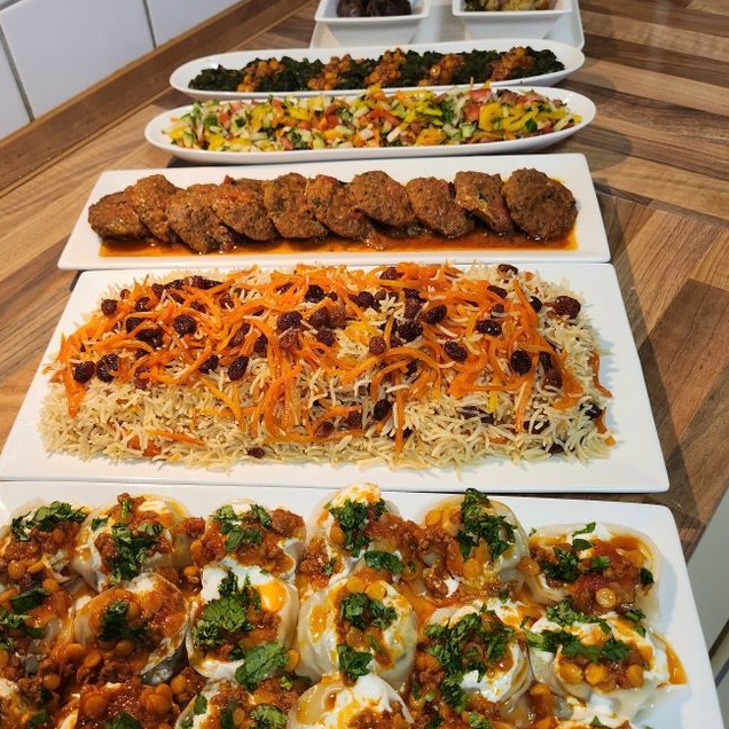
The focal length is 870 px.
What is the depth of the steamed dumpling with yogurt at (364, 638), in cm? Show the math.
Opposite edges: (296, 631), (418, 631)
Actual size ≈ 5.5 cm
Size in the image = 418 - 296 = 122 px
Distance from the camera = focal length × actual size / size in the image = 870 × 5.5 / 122 = 39.2 cm
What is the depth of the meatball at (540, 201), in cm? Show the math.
Opposite edges: (537, 170), (537, 242)
Actual size ≈ 4.9 cm
Size in the image = 242 - 170 = 72 px
Distance from the camera = focal length × actual size / size in the image = 870 × 4.9 / 72 = 59.2 cm
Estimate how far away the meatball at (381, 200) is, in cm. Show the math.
Opposite edges: (352, 179), (414, 222)
Actual size ≈ 5.4 cm
Size in the image = √((414 - 352)² + (222 - 179)²) = 75 px
Distance from the camera = focal length × actual size / size in the image = 870 × 5.4 / 75 = 62.6 cm
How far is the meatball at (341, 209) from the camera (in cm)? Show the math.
Opposite edges: (318, 175), (361, 242)
Actual size ≈ 5.7 cm
Size in the image = √((361 - 318)² + (242 - 175)²) = 80 px
Distance from the camera = focal length × actual size / size in the image = 870 × 5.7 / 80 = 62.0 cm
